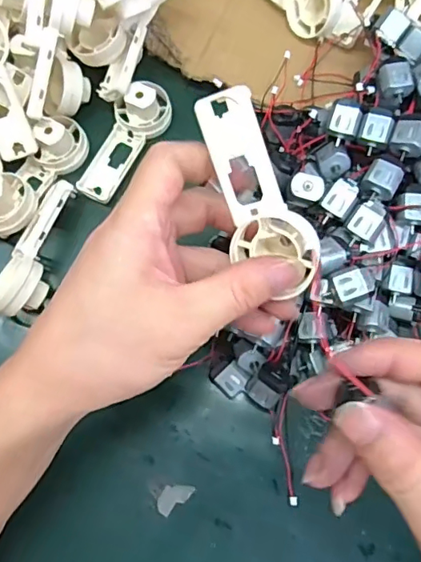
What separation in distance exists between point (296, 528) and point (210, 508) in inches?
2.02

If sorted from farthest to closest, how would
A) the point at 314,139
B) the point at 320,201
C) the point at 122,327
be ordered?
the point at 314,139, the point at 320,201, the point at 122,327

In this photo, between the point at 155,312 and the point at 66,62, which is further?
the point at 66,62

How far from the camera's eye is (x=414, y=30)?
0.33m

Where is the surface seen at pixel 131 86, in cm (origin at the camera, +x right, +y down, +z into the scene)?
(-5.4, -13.4, 35.8)

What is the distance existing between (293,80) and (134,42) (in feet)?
0.38

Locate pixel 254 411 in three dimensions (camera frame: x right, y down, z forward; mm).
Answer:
(28, 80, 325)

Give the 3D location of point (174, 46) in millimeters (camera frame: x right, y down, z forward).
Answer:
(-26, -175, 383)

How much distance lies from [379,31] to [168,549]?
1.132 ft

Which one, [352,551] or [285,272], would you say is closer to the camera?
[285,272]

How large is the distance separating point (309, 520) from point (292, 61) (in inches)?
12.05

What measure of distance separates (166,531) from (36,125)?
10.59 inches

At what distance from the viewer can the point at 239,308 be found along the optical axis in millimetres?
225

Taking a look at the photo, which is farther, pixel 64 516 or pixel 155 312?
pixel 64 516

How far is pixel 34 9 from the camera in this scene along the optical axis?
32.8 cm

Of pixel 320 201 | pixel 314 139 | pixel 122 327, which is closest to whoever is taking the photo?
pixel 122 327

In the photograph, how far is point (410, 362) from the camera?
0.656 feet

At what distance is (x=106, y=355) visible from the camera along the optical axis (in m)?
0.21

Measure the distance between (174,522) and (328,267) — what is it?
0.17m

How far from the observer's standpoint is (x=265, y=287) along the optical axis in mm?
229

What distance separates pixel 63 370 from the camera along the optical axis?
0.691ft

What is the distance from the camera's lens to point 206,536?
31.1 cm

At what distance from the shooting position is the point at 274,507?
1.025 feet
